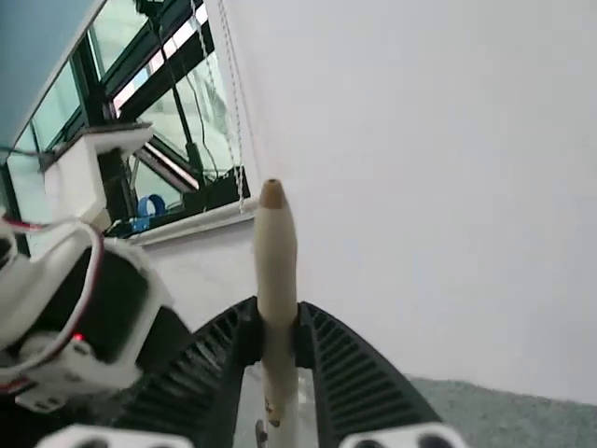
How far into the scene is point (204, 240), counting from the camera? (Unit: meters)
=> About 0.760 m.
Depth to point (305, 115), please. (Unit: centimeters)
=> 54.1 cm, roughly.
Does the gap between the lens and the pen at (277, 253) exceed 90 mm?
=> Yes
